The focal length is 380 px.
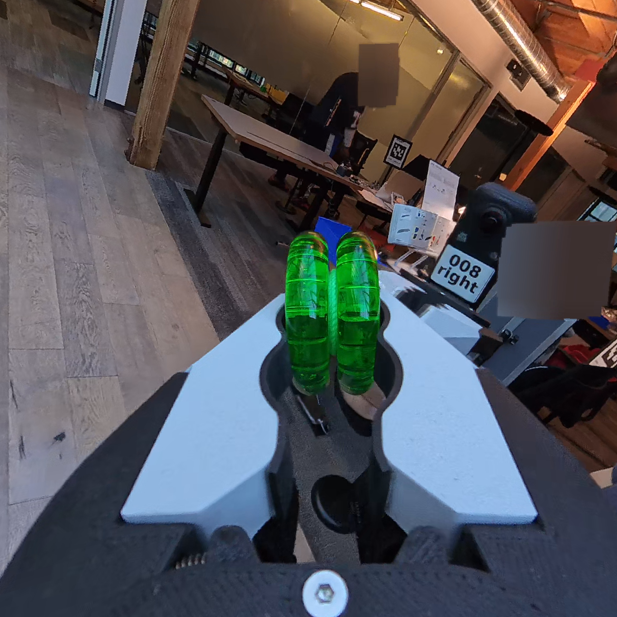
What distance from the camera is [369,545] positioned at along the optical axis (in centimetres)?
76.5

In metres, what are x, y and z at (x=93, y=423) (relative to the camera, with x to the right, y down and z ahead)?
(-0.734, 0.405, 1.370)

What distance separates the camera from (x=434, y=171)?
1958mm

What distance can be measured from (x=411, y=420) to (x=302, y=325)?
0.04 metres

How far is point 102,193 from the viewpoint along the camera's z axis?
2667 mm

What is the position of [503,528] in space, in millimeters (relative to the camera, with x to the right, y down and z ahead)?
(32, 36, 58)

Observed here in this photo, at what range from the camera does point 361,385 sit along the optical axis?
0.12m

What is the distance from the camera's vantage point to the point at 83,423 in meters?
1.35

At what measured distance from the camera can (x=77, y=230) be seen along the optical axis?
2.22m

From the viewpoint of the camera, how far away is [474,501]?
0.06 metres

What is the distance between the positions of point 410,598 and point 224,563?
0.085ft

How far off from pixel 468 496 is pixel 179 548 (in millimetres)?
48

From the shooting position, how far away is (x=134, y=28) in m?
3.79

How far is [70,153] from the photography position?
9.491 feet

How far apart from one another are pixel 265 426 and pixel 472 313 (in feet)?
0.64

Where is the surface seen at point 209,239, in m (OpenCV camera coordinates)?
(-0.692, -0.480, 2.864)

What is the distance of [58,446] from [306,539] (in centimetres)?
88.9
